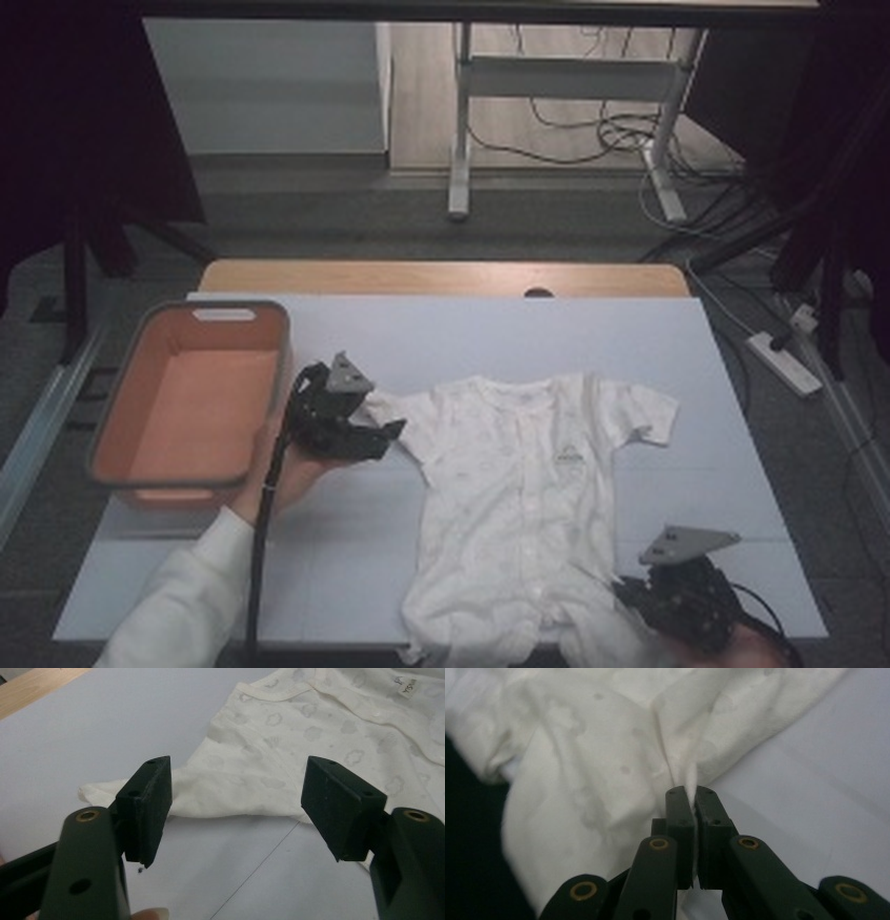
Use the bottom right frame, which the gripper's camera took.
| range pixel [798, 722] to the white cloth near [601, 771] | 113 mm |
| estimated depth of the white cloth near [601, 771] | 120 mm |
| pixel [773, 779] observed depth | 136 mm |
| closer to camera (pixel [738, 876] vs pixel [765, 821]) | pixel [738, 876] |
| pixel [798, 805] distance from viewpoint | 132 mm |
